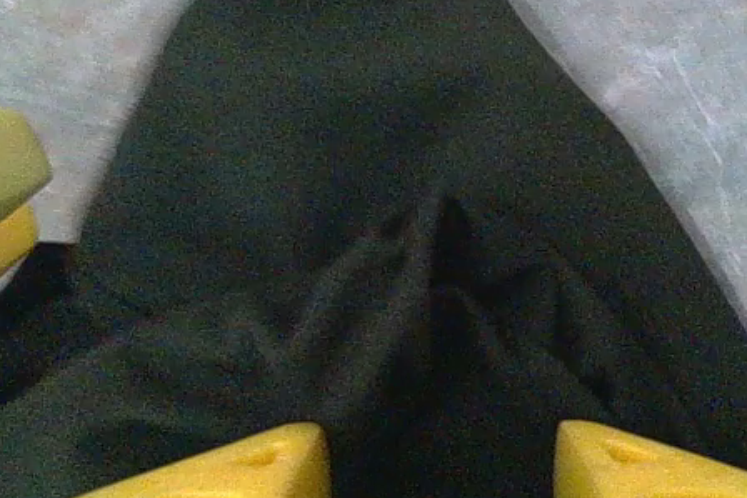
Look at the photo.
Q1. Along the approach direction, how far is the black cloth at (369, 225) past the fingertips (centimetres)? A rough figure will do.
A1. 5 centimetres

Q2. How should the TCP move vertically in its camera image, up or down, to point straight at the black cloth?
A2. Up

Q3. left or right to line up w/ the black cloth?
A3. Left

